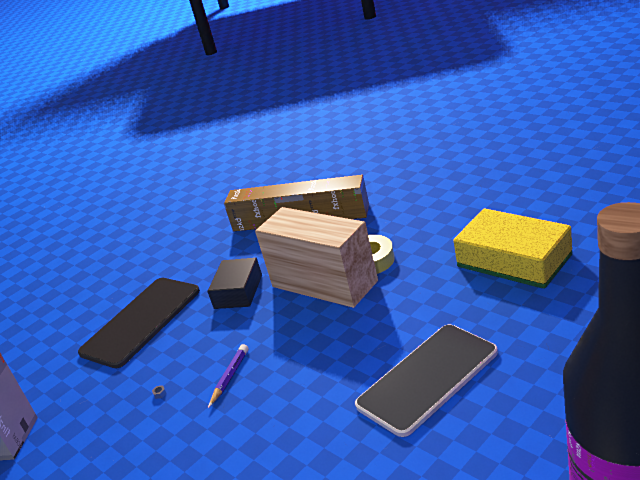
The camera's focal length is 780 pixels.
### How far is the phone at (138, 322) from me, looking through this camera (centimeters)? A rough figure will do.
Roughly 95 cm.

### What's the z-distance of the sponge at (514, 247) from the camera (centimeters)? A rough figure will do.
Roughly 85 cm.

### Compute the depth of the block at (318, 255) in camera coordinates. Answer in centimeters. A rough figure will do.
Roughly 87 cm.

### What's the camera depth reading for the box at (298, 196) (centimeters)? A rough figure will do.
Roughly 105 cm.

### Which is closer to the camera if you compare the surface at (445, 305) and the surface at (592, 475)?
The surface at (592, 475).

